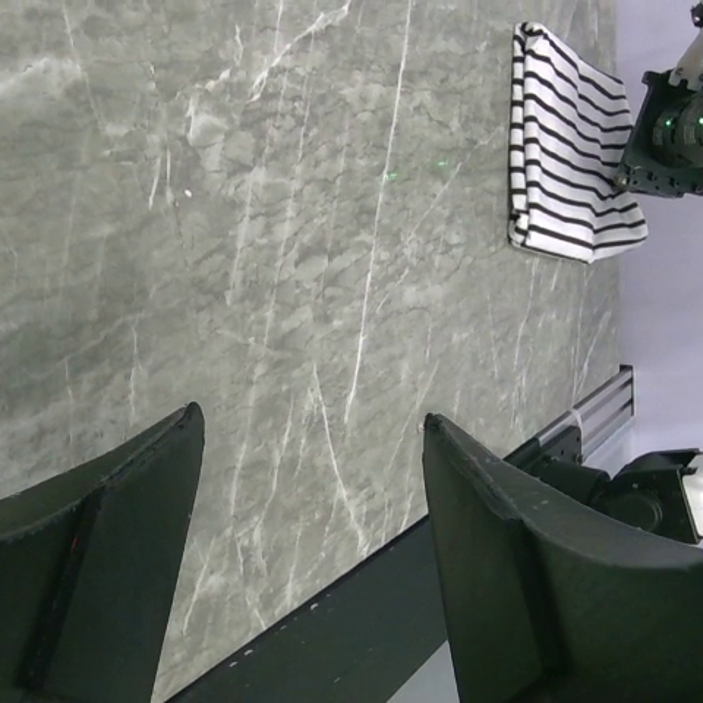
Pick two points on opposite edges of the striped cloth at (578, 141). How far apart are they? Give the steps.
Real size ≈ 19.4 cm
Edges: (578, 56), (578, 259)
Apparent size = 259 − 56 = 203 px
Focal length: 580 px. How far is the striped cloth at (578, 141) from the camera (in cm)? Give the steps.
Distance from the camera = focal length × real size ÷ apparent size = 580 × 19.4 ÷ 203 = 55.4 cm
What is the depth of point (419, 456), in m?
0.438
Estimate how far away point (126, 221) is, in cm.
26.2
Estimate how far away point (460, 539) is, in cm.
10.7
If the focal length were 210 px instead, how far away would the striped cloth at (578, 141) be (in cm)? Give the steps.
Distance from the camera = focal length × real size ÷ apparent size = 210 × 19.4 ÷ 203 = 20.1 cm
